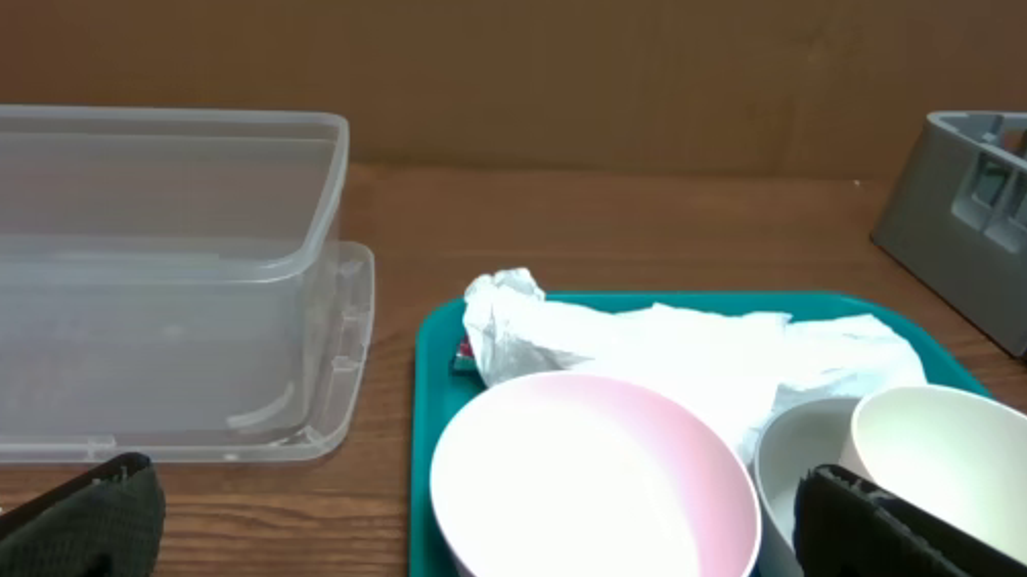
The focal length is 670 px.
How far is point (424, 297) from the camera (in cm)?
43.1
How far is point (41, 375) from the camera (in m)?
0.282
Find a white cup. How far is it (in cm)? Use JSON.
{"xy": [946, 447], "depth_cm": 22.9}
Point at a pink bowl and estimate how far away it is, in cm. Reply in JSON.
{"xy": [596, 500], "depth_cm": 28.5}
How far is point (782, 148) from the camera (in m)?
0.620
